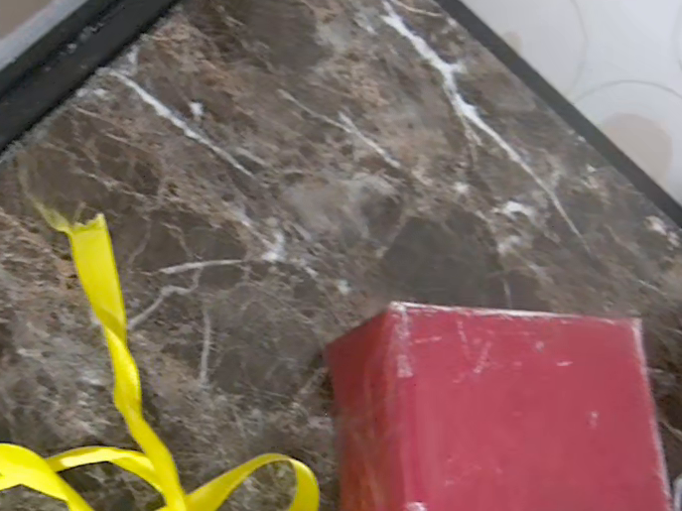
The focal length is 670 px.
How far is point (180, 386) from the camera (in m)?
0.332
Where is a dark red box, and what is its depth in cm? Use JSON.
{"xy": [495, 414], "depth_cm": 28.7}
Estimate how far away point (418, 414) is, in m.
0.278
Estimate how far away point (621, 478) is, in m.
0.294
